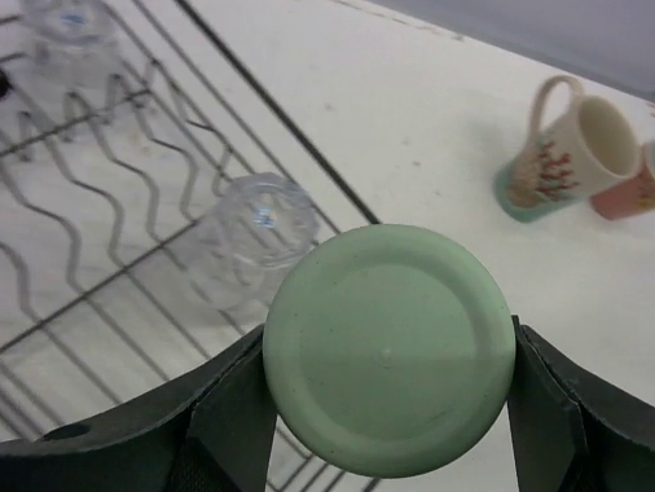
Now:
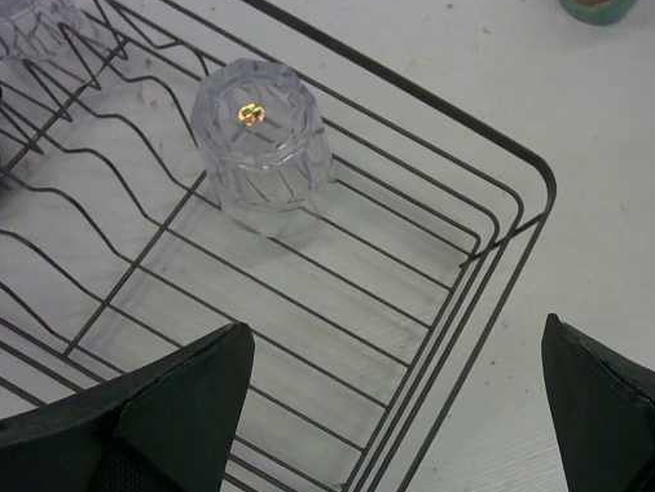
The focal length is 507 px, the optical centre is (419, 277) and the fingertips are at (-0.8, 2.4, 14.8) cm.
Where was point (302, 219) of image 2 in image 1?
[254, 305]
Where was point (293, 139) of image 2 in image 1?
[289, 252]
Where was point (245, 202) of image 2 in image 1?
[221, 280]
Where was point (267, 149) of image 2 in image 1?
[263, 252]
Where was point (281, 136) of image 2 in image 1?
[277, 246]
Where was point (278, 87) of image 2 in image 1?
[296, 208]
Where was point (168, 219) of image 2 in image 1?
[132, 264]
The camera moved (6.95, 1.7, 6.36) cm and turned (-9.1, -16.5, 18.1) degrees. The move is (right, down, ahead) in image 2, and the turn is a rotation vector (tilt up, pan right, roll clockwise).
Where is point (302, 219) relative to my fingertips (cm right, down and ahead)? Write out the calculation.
In image 1: (254, 305)
Lens distortion: small
Corrected for the turn = (254, 305) rotated by (9.1, 16.5, -18.1) degrees = (407, 251)
Disparity in x = 407 - 302 = 105 px
Pixels from centre = 407 - 419 = -12 px
Depth = (focal length · move right - pixels from centre · move ahead) / disparity = (507 · 6.95 - (-12) · 6.36) / 105 = (3523.65 - (-76.32)) / 105 = 3599.97 / 105 = 34.3 cm
Right of the camera = (x - centre x) · depth / focal length = (302 - 419) · 34.3 / 507 = -7.9 cm
Down from the camera = (y - centre y) · depth / focal length = (219 - 277) · 34.3 / 507 = -3.9 cm
Offset = (right, down, depth) - fingertips = (-7.9, -3.9, 34.3) - (-0.8, 2.4, 14.8) = (-7.1, -6.3, 19.5) cm
If I closed now, would that point be between the fingertips? no
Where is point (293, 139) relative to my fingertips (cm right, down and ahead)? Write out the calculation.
In image 1: (289, 252)
Lens distortion: small
Corrected for the turn = (289, 252) rotated by (9.1, 16.5, -18.1) degrees = (421, 191)
Disparity in x = 421 - 293 = 128 px
Pixels from centre = 421 - 419 = 2 px
Depth = (focal length · move right - pixels from centre · move ahead) / disparity = (507 · 6.95 - 2 · 6.36) / 128 = (3523.65 - 12.72) / 128 = 3510.93 / 128 = 27.4 cm
Right of the camera = (x - centre x) · depth / focal length = (293 - 419) · 27.4 / 507 = -6.8 cm
Down from the camera = (y - centre y) · depth / focal length = (139 - 277) · 27.4 / 507 = -7.5 cm
Offset = (right, down, depth) - fingertips = (-6.8, -7.5, 27.4) - (-0.8, 2.4, 14.8) = (-6.0, -9.9, 12.6) cm
If I closed now, would that point be between the fingertips? no
